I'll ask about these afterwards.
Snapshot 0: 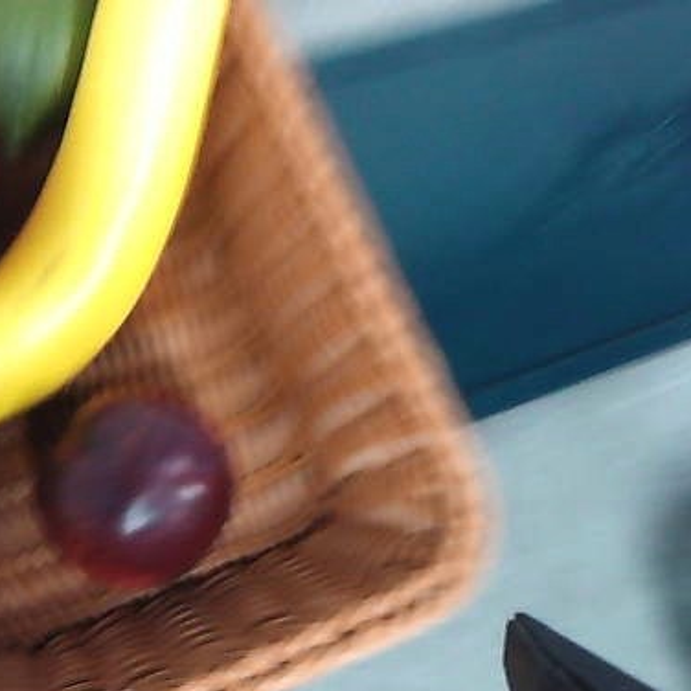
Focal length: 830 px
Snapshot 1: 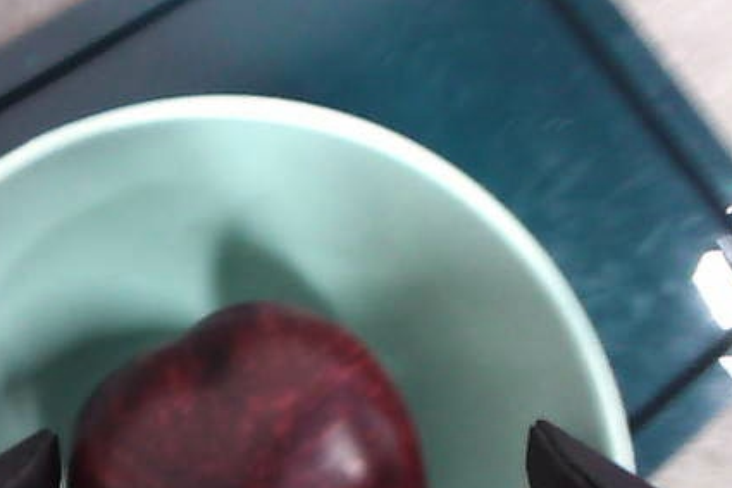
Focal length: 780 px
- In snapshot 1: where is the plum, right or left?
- Left
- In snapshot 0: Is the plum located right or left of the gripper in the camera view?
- Left
